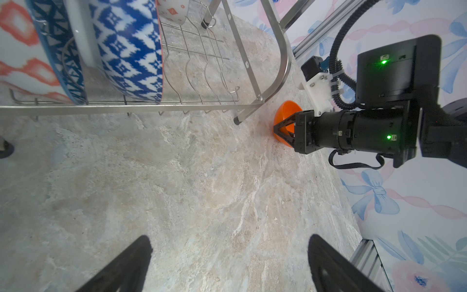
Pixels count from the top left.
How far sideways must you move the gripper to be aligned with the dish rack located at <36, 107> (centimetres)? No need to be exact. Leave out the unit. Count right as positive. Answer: -13
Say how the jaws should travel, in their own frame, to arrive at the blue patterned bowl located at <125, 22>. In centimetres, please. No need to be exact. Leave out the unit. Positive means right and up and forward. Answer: (-7, +11, +8)
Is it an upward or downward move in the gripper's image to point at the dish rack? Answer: up
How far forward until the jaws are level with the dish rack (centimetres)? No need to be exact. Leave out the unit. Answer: 5
